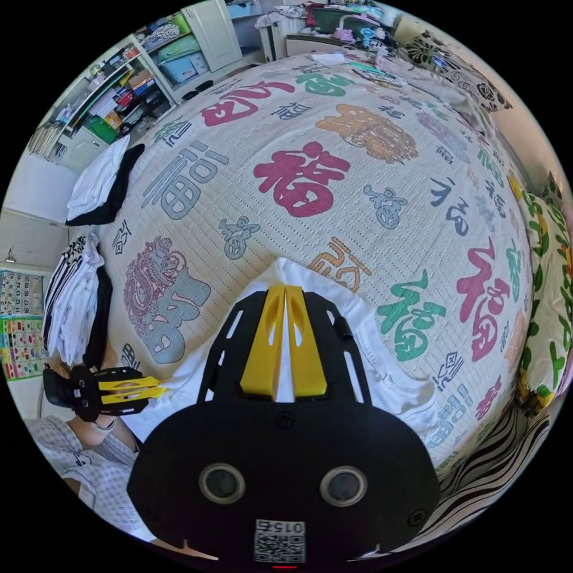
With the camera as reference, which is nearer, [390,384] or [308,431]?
[308,431]

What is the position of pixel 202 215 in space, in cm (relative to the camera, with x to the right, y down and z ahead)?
(-14.1, -12.8, 24.4)

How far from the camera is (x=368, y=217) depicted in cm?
22.3

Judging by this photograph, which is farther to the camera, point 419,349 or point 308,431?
point 419,349

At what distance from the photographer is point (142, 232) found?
0.253 m

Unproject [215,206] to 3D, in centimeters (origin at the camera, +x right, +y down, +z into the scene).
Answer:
(-11.6, -14.0, 24.3)

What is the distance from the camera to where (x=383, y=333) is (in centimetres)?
21.3

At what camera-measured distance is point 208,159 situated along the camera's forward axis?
24.8 centimetres

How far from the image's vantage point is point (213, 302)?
0.237 meters

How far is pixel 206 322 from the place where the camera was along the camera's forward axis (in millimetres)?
237

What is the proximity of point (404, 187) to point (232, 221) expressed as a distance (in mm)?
307

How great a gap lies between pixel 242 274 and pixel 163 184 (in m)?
0.281

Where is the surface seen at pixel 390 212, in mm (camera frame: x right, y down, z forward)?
(168, -126, 221)

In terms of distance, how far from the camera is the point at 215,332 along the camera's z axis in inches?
9.22

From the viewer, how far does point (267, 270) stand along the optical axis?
230 millimetres

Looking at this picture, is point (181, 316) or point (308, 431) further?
point (181, 316)

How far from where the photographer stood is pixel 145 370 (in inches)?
9.66

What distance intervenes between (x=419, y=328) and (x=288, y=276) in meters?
0.220

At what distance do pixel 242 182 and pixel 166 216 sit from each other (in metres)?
0.159

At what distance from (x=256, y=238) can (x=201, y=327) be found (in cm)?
16.0

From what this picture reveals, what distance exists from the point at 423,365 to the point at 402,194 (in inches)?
11.47
